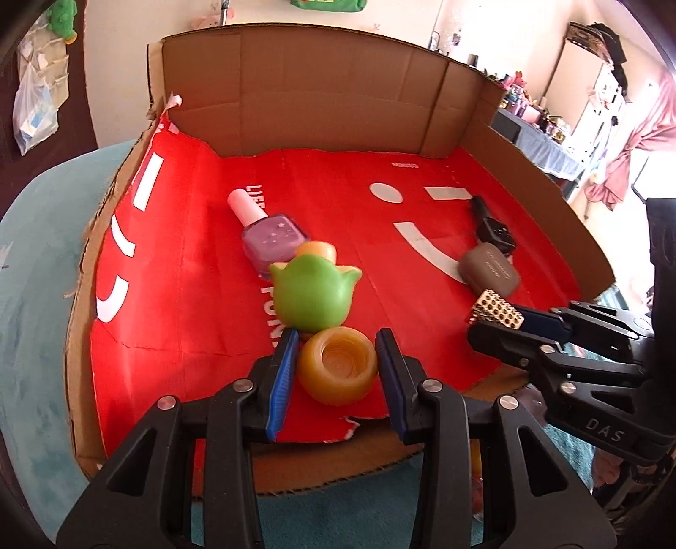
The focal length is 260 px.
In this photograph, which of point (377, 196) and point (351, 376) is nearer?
point (351, 376)

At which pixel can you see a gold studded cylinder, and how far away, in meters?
[498,315], 0.128 meters

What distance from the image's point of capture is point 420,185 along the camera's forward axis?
0.835ft

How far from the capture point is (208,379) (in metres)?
0.105

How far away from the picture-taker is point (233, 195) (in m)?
0.174

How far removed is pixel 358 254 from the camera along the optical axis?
0.578 feet

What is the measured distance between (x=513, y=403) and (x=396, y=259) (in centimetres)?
12.9

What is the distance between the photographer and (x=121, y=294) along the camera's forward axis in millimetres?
93

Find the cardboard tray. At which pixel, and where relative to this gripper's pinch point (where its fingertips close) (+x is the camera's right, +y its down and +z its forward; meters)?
[321, 106], offset (-0.013, -0.192, 0.083)

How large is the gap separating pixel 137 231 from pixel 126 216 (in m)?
0.011

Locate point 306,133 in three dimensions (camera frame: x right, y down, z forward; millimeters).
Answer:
(-28, -137, 234)

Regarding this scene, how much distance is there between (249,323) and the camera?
13.3cm

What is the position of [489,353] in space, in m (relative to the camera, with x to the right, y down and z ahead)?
(0.091, 0.048, 0.128)

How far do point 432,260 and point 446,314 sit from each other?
45 mm

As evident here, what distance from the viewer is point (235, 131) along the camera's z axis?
207 mm

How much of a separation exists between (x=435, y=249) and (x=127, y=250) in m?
0.208

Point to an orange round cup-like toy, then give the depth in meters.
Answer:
(338, 366), 0.106 meters

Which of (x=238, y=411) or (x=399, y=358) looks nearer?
(x=238, y=411)

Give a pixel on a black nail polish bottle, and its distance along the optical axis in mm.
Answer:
[492,226], 202 mm

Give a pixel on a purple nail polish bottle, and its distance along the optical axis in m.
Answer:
(275, 241), 0.145 m

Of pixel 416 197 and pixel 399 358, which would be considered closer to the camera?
pixel 399 358

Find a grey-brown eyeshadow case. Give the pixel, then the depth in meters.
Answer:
[490,270], 0.167 meters

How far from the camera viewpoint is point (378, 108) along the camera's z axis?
0.230 m
